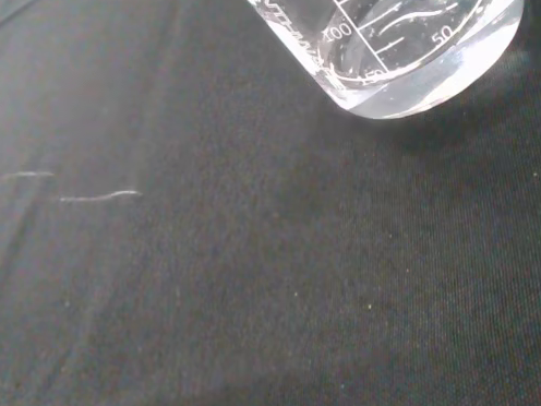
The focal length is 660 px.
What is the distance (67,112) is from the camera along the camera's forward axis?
354 millimetres

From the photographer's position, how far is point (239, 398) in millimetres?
174

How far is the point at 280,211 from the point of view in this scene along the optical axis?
0.670 ft

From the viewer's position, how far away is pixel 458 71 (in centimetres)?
17.9

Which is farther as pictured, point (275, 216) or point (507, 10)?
point (275, 216)

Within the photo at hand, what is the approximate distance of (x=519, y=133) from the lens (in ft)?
0.54

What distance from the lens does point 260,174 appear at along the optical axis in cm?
22.1

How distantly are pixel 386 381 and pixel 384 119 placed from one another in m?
0.08

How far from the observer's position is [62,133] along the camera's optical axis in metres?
0.34

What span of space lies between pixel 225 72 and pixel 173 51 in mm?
52

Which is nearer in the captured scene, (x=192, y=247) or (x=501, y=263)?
(x=501, y=263)

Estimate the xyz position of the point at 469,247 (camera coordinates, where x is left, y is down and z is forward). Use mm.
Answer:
(-46, 10, 156)

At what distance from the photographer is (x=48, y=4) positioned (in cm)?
48.8

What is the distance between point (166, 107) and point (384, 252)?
15.0 cm

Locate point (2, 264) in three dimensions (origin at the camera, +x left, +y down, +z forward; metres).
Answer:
(0.120, 0.028, 0.303)

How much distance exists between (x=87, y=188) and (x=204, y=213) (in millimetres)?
87

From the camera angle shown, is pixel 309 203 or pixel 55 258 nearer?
pixel 309 203

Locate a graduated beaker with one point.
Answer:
(399, 16)
